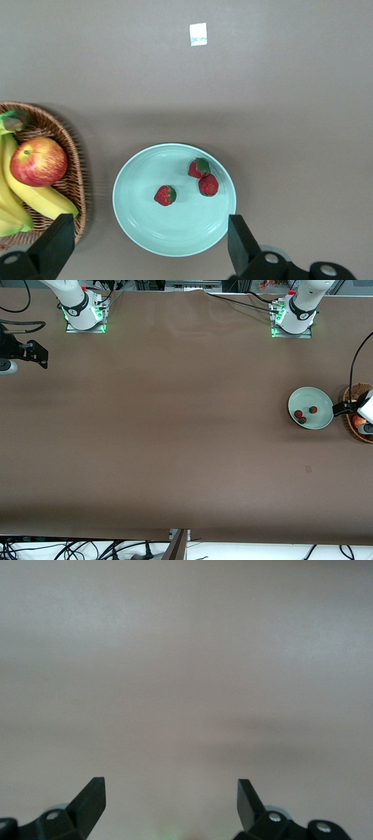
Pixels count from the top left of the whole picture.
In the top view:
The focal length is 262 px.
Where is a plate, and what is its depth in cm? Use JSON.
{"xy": [152, 226], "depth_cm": 45.0}
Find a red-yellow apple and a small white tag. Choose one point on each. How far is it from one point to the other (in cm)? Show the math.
Red-yellow apple: pixel (38, 161), depth ~ 37.2 cm
Small white tag: pixel (198, 34), depth ~ 38.8 cm
Difference in the image plane ~ 29.7 cm
Depth difference = 38.8 - 37.2 = 1.6 cm
Straight-line distance = sqrt(difference in the image plane**2 + depth difference**2) = sqrt(29.7**2 + 1.6**2) = 29.7 cm
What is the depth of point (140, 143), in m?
0.431
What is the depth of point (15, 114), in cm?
37.1
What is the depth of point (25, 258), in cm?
10.3
